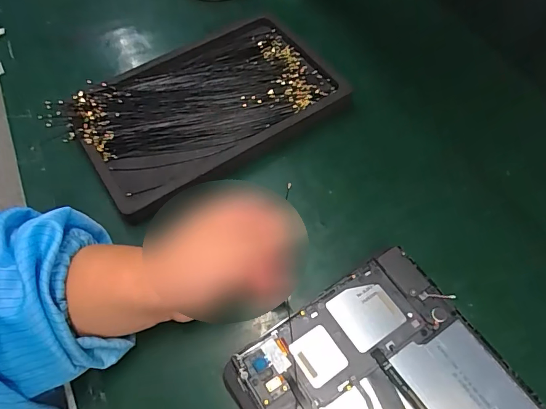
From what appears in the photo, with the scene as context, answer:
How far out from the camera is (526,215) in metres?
0.35

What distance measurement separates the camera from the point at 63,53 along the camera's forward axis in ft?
1.56

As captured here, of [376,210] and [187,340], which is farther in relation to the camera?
[376,210]

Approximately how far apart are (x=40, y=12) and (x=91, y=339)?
1.491 feet

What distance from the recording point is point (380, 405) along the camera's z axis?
26.2cm

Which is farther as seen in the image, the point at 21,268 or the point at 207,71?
the point at 207,71

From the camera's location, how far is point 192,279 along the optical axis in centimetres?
27.6

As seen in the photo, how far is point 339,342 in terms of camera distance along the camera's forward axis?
0.28 metres

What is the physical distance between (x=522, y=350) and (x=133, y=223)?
1.043 ft

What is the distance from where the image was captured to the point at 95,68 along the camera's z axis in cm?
46.4

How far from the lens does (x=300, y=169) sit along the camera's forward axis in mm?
375

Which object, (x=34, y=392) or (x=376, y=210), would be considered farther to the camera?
(x=376, y=210)

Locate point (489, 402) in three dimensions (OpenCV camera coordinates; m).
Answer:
(0.138, 0.126, 0.261)

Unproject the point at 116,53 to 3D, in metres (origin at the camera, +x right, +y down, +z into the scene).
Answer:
(-0.179, -0.173, 0.472)

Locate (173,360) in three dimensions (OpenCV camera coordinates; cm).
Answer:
(-7.3, 11.5, 30.3)

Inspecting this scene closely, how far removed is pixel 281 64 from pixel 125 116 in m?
0.17

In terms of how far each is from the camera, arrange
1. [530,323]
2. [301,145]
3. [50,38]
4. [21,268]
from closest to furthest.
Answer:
[21,268] < [530,323] < [301,145] < [50,38]

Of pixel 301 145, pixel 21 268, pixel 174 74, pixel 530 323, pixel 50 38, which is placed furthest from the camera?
pixel 50 38

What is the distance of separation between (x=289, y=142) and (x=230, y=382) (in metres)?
0.21

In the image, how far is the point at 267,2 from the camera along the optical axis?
1.691 feet

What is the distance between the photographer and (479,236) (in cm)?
34.1

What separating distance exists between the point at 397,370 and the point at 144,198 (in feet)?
0.79

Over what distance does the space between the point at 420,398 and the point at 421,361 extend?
2.3cm
